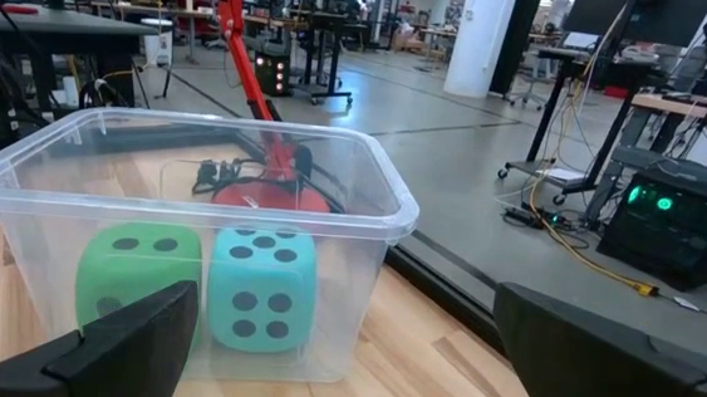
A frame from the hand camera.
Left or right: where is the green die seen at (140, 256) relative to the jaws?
Left, that's it.
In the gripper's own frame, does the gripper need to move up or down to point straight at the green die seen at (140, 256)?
For pointing at the green die seen at (140, 256), the required vertical shift in the gripper's frame is down.
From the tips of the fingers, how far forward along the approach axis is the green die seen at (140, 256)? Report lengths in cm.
11.6 cm more.
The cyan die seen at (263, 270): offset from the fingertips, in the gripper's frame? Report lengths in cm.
The TCP reaches the cyan die seen at (263, 270) after a tool-frame translation of 3.8 cm to the left, 5.3 cm down and 12.1 cm forward.
